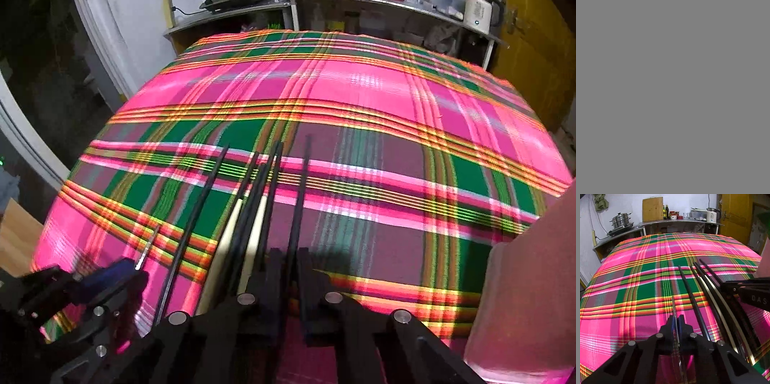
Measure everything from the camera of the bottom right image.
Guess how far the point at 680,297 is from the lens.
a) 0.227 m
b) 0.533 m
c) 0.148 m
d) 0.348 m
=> c)
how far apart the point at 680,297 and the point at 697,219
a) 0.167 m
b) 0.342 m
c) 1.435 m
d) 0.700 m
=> c)
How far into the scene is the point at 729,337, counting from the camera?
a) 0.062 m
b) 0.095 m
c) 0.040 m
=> b)
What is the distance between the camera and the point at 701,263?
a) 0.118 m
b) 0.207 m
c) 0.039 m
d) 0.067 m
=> b)
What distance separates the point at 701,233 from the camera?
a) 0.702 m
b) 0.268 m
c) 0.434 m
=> c)
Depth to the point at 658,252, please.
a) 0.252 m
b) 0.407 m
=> a)
